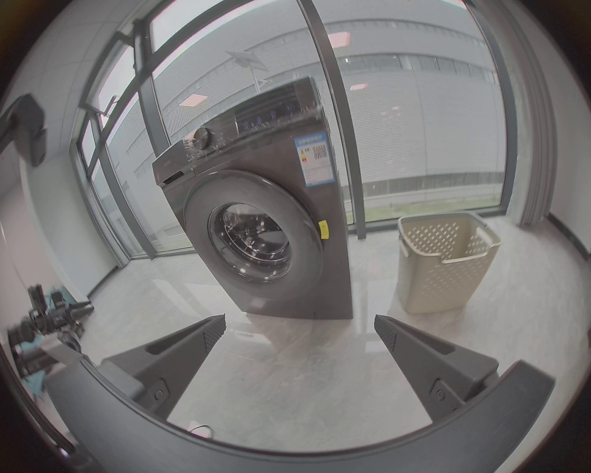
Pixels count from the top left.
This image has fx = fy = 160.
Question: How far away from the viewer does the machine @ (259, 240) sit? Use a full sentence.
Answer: The distance between the camera and the machine @ (259, 240) comes out to 59cm.

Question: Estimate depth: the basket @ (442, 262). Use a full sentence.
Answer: From where the picture was taken, the basket @ (442, 262) is about 38cm away.

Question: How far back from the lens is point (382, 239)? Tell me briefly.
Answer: From the viewpoint of this photo, point (382, 239) is 106cm away.

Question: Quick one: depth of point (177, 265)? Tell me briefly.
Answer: Looking through the camera, point (177, 265) is about 159cm away.

